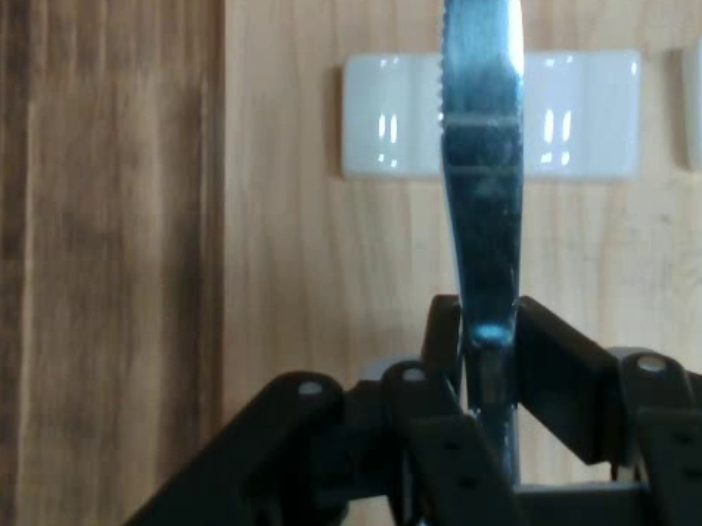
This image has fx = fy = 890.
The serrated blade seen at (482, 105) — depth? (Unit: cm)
Maybe 14.7 centimetres.
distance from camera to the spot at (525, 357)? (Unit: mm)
Looks like 180 millimetres.
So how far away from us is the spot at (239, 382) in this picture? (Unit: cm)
About 33.1 centimetres.
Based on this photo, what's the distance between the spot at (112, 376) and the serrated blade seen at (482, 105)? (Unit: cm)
It's about 12.8 centimetres.
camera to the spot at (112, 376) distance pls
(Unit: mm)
About 228 millimetres.
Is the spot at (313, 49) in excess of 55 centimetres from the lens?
no
